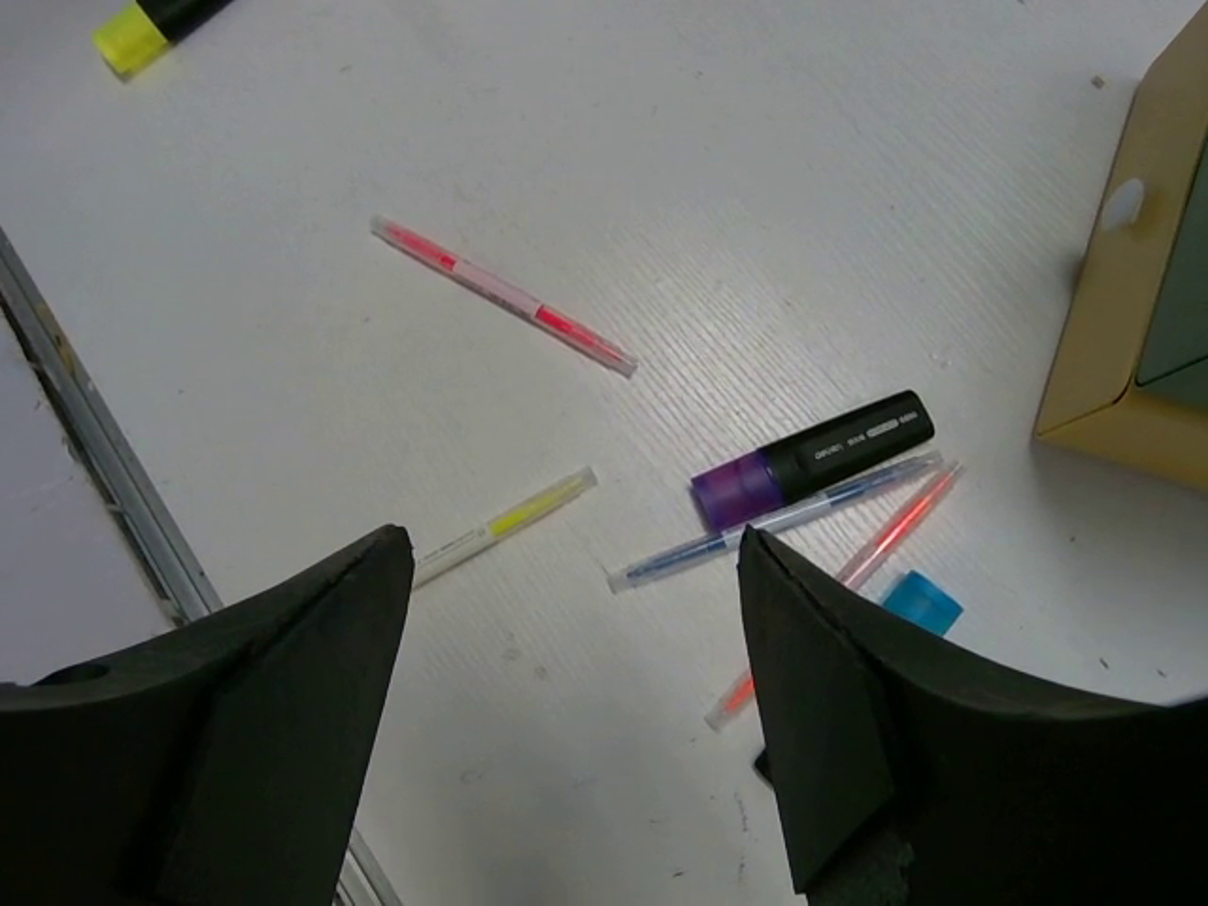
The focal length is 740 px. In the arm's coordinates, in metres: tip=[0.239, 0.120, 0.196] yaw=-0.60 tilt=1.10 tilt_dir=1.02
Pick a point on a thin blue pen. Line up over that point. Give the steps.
Thin blue pen: pixel (891, 476)
Going straight down, the gripper lands at: (630, 589)
Error right in the image ≈ 0.113 m
Error up in the image ≈ 0.047 m
Image right, in the arm's axes = (cos(yaw), sin(yaw)) = (cos(-0.60), sin(-0.60)) = (0.825, -0.565)
Image up, in the arm's axes = (-sin(yaw), cos(yaw)) = (0.565, 0.825)
Move = error right × image right + error up × image up = 0.113 × (0.825, -0.565) + 0.047 × (0.565, 0.825) = (0.120, -0.025) m
Goal = tip + move = (0.239, 0.120) + (0.120, -0.025) = (0.359, 0.095) m
Length of the move = √(0.120² + (-0.025)²) = 0.123 m
Lined up before the move (within 0.02 m)? 0.123 ≥ 0.02, so no
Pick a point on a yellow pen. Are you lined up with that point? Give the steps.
Yellow pen: pixel (467, 546)
Going straight down, the gripper lands at: (630, 589)
Error right in the image ≈ -0.074 m
Error up in the image ≈ 0.018 m
Image right, in the arm's axes = (cos(yaw), sin(yaw)) = (cos(-0.60), sin(-0.60)) = (0.825, -0.565)
Image up, in the arm's axes = (-sin(yaw), cos(yaw)) = (0.565, 0.825)
Move = error right × image right + error up × image up = -0.074 × (0.825, -0.565) + 0.018 × (0.565, 0.825) = (-0.051, 0.057) m
Goal = tip + move = (0.239, 0.120) + (-0.051, 0.057) = (0.188, 0.177) m
Length of the move = √((-0.051)² + 0.057²) = 0.076 m
Lined up (within 0.02 m)? 0.076 ≥ 0.02, so no
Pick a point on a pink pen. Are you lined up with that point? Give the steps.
Pink pen: pixel (497, 291)
Going straight down, the gripper lands at: (630, 589)
Error right in the image ≈ -0.063 m
Error up in the image ≈ 0.140 m
Image right, in the arm's axes = (cos(yaw), sin(yaw)) = (cos(-0.60), sin(-0.60)) = (0.825, -0.565)
Image up, in the arm's axes = (-sin(yaw), cos(yaw)) = (0.565, 0.825)
Move = error right × image right + error up × image up = -0.063 × (0.825, -0.565) + 0.140 × (0.565, 0.825) = (0.027, 0.151) m
Goal = tip + move = (0.239, 0.120) + (0.027, 0.151) = (0.266, 0.271) m
Length of the move = √(0.027² + 0.151²) = 0.153 m
Lined up (within 0.02 m)? 0.153 ≥ 0.02, so no
